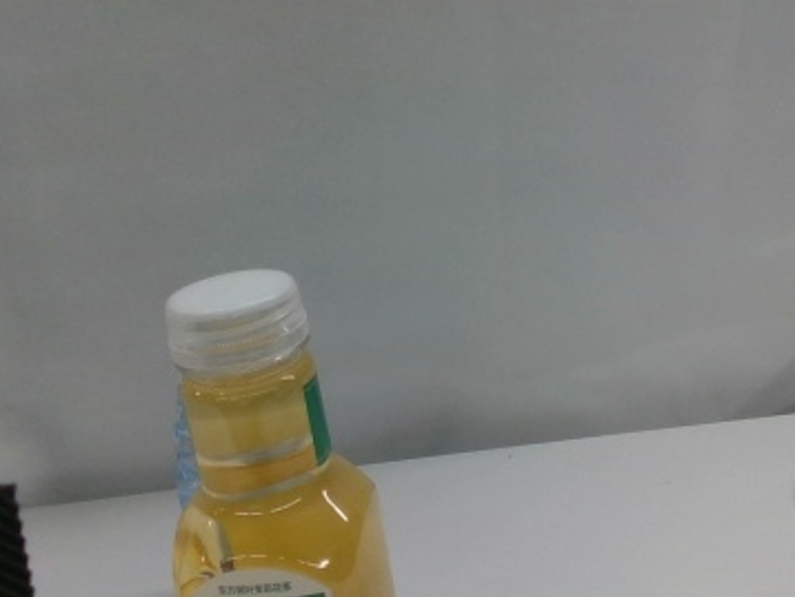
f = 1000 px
fingertip-to-bottle at 280,538 distance (m) = 0.18
